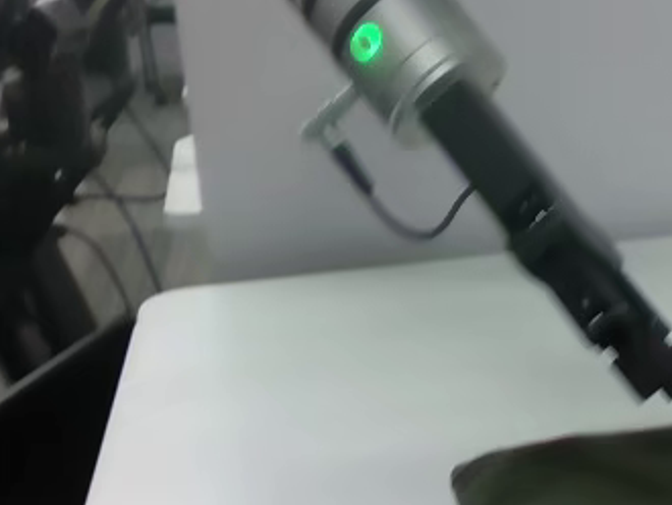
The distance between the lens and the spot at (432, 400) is 62.8 cm.
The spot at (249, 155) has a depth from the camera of 84.5 cm.
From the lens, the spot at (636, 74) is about 82.1 cm away.
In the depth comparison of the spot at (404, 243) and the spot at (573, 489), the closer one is the spot at (573, 489).
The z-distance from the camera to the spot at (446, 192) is 85.3 cm.
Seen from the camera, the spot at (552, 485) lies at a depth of 50.7 cm.
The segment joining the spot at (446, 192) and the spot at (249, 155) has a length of 13.7 cm.
